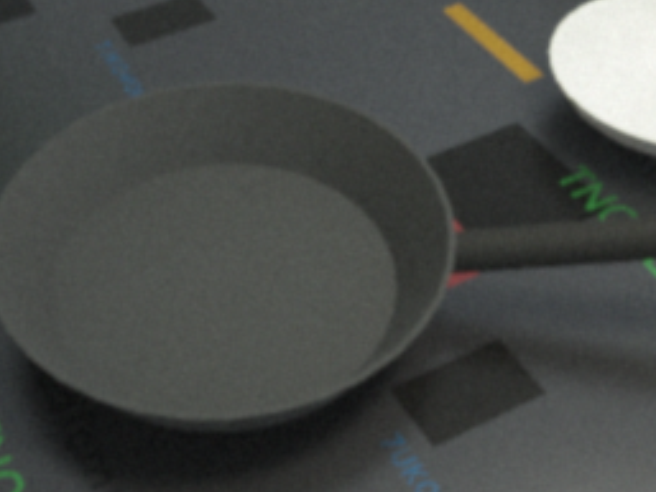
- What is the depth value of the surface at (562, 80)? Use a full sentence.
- Seen from the camera, the surface at (562, 80) lies at a depth of 66 cm.
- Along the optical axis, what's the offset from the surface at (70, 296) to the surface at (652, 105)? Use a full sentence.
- Seen from the camera, the surface at (652, 105) lies further off than the surface at (70, 296) by about 12 cm.
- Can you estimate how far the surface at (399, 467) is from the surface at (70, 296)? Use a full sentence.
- Measured point to point, the surface at (70, 296) and the surface at (399, 467) are 20 cm apart.
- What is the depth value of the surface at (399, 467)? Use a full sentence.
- From the lens, the surface at (399, 467) is about 51 cm away.
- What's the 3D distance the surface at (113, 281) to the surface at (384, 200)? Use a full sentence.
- The surface at (113, 281) and the surface at (384, 200) are 16 cm apart.
